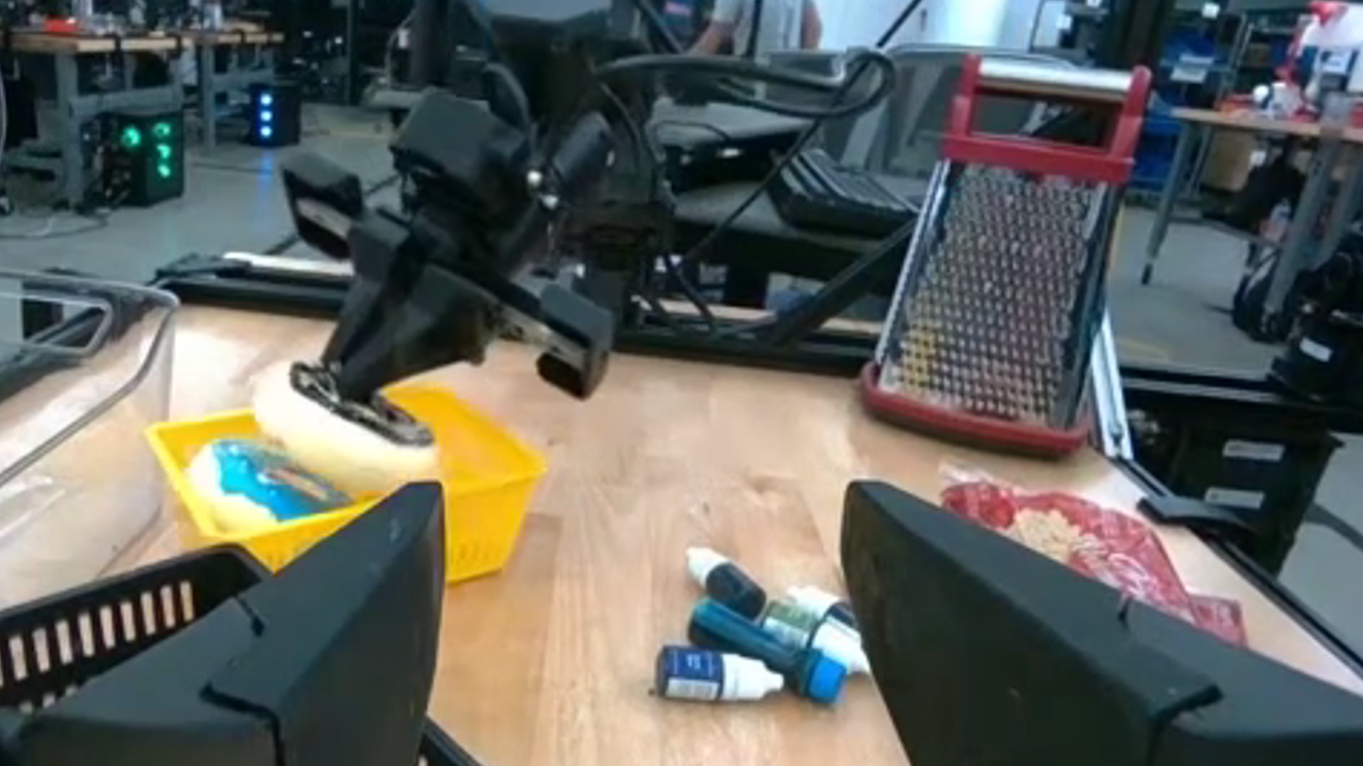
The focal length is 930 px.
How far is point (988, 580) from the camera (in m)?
0.078
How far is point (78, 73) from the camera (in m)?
4.137
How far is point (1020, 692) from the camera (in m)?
0.072
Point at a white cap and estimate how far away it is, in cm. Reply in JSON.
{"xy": [704, 558], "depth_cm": 44.5}
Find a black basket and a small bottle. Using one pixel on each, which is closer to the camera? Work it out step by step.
Black basket: at (15, 658), depth ≈ 29.1 cm
Small bottle: at (704, 675), depth ≈ 35.9 cm
Depths: 29.1 < 35.9
Closer: black basket
